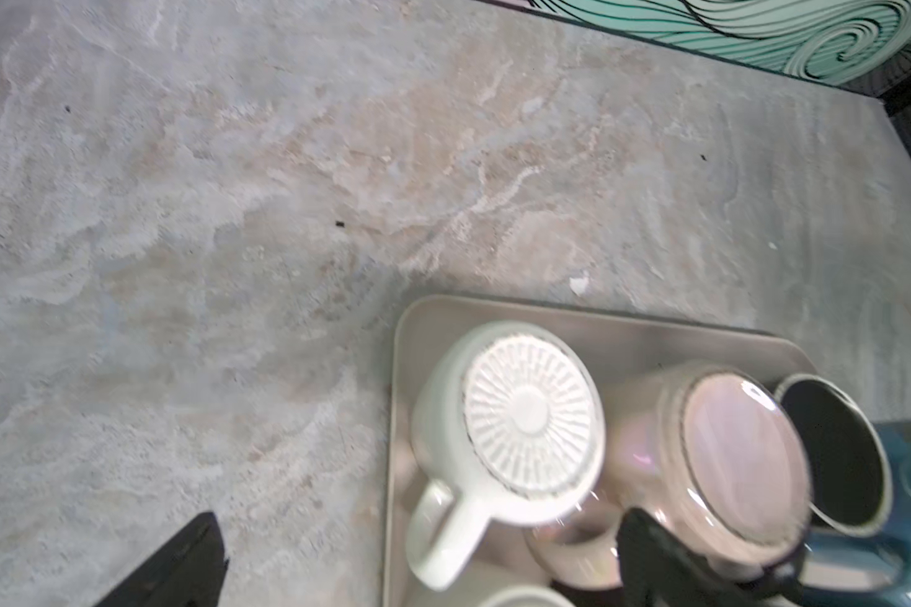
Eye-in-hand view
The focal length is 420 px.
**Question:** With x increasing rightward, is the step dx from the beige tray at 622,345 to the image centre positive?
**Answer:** no

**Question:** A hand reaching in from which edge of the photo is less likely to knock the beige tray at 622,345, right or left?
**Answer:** left

